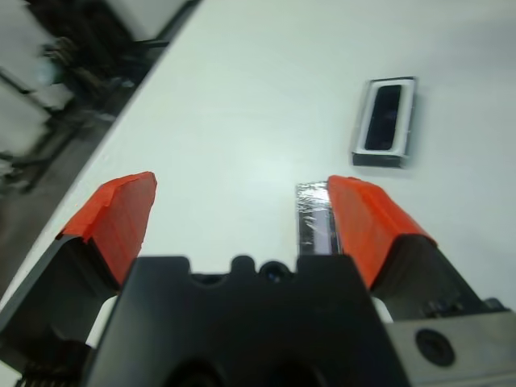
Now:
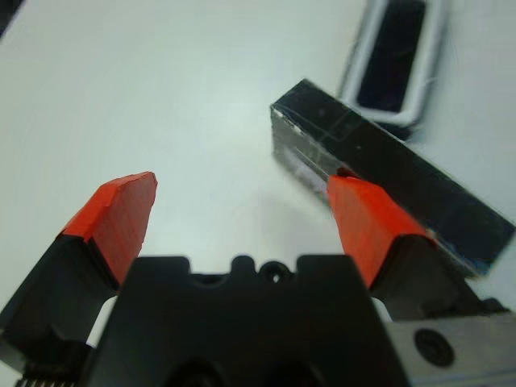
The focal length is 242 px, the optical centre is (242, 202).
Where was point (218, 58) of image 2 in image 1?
[270, 130]
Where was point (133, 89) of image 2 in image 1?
[214, 154]
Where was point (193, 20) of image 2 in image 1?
[252, 110]
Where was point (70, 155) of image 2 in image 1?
[170, 197]
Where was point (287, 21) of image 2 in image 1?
[314, 105]
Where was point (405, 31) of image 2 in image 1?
[390, 103]
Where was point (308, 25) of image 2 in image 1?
[329, 106]
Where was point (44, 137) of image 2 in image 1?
hidden
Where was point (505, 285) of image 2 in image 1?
[489, 253]
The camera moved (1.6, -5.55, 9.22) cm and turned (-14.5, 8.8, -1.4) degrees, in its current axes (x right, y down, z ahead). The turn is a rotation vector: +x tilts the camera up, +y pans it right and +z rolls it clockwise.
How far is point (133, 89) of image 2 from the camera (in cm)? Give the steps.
Match in image 1: (214, 154)
Lens distortion: small
With the camera's turn undone = (214, 154) rotated by (14.5, -8.8, 1.4) degrees = (173, 81)
Disparity in x = 173 − 133 = 40 px
Pixels from centre = 173 − 242 = -69 px
Depth = (focal length × move right − pixels from centre × move ahead) ÷ disparity = (242 × 1.6 − (-69) × 9.22) ÷ 40 = (387.2 − (-636.18)) ÷ 40 = 1023.38 ÷ 40 = 25.6 cm
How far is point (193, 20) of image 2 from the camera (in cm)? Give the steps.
Match in image 1: (252, 110)
Lens distortion: small
With the camera's turn undone = (252, 110) rotated by (14.5, -8.8, 1.4) degrees = (217, 30)
Disparity in x = 217 − 193 = 24 px
Pixels from centre = 217 − 242 = -25 px
Depth = (focal length × move right − pixels from centre × move ahead) ÷ disparity = (242 × 1.6 − (-25) × 9.22) ÷ 24 = (387.2 − (-230.5)) ÷ 24 = 617.7 ÷ 24 = 25.7 cm
